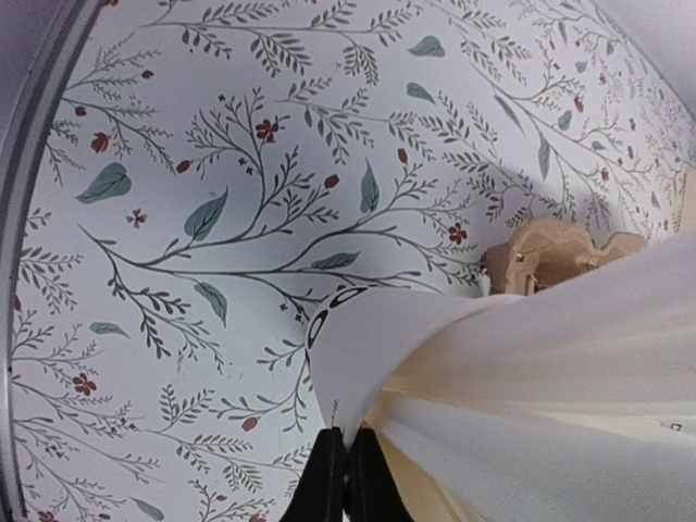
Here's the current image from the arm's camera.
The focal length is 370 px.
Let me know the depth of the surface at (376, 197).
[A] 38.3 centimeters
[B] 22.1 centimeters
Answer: B
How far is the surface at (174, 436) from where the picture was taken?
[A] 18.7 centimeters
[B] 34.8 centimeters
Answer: A
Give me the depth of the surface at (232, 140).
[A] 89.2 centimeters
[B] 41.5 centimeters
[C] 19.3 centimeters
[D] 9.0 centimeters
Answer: C
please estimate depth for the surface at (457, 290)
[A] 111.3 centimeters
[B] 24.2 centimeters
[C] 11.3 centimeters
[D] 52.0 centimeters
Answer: B
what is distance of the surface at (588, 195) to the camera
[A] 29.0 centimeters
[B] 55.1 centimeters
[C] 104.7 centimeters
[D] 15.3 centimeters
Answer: A
